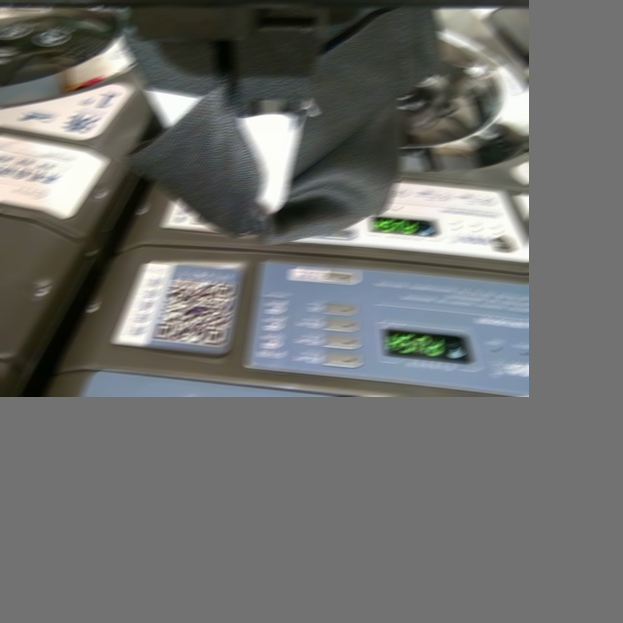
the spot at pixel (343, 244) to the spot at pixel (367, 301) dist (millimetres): 69
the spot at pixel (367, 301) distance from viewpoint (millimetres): 324
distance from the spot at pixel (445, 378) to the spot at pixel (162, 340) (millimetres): 232
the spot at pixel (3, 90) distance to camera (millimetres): 555
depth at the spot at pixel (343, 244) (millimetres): 375
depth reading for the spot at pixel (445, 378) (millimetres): 276
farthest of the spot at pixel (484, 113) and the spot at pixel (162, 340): spot at pixel (484, 113)
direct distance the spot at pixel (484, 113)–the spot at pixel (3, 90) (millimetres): 762
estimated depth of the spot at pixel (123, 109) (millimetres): 544
